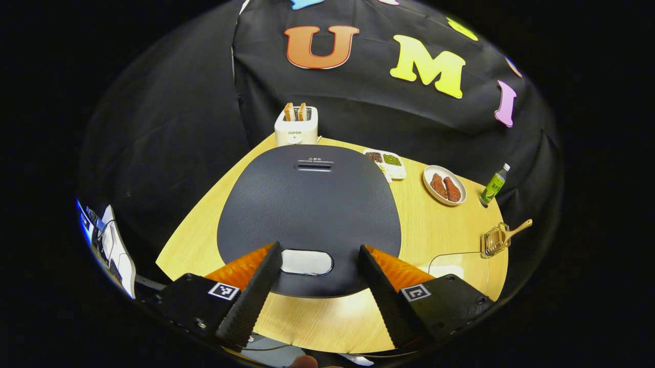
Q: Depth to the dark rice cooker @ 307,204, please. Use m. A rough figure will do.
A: 0.18 metres
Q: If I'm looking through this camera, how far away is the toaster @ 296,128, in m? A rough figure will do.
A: 0.38 metres
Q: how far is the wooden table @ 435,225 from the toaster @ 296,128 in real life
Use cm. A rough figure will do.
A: 46 centimetres
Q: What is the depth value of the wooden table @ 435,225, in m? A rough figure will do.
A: 0.35 metres
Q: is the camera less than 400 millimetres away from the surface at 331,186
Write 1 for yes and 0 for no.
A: 1
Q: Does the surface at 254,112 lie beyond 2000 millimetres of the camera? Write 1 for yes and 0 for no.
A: 0
